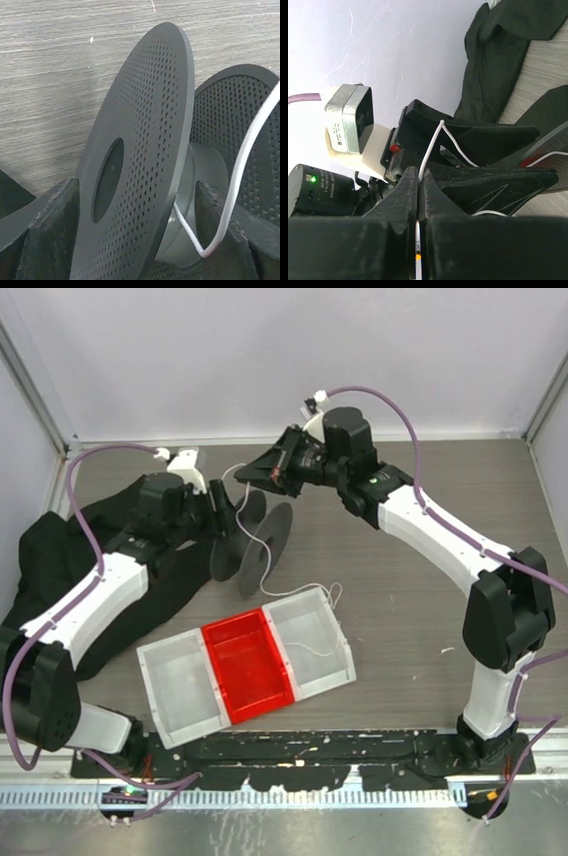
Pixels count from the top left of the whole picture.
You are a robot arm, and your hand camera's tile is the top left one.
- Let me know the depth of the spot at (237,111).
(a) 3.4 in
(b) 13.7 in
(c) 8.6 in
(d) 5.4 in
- c
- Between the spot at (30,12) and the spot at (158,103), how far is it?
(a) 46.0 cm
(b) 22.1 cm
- b
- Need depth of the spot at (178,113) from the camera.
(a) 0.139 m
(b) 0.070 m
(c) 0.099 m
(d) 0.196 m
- a
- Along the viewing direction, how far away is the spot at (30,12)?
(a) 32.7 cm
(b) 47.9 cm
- a
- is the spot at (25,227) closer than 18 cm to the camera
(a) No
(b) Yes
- b
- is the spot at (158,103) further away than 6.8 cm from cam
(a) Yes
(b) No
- a
